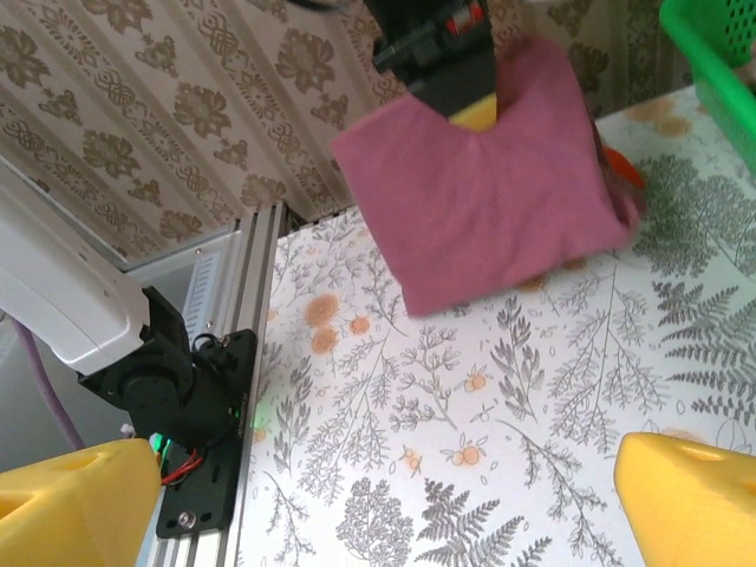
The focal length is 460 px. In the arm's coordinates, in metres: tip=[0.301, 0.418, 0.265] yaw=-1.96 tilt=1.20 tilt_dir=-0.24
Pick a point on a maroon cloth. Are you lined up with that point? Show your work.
Maroon cloth: pixel (470, 213)
Going straight down, the gripper lands: below the picture
Gap right in the picture ~ 0.017 m
Gap up in the picture ~ 0.245 m
Picture right, in the arm's axes = (cos(yaw), sin(yaw)) = (cos(-1.96), sin(-1.96)) = (-0.379, -0.925)
Picture up, in the arm's axes = (-sin(yaw), cos(yaw)) = (0.925, -0.379)
Move = gap right * picture right + gap up * picture up = 0.017 * (-0.379, -0.925) + 0.245 * (0.925, -0.379) = (0.220, -0.109) m
New position = tip + move = (0.301, 0.418) + (0.220, -0.109) = (0.521, 0.309) m
Length of the move = sqrt(0.220**2 + (-0.109)**2) = 0.246 m
Lined up (within 0.02 m)? 0.246 >= 0.02, so no
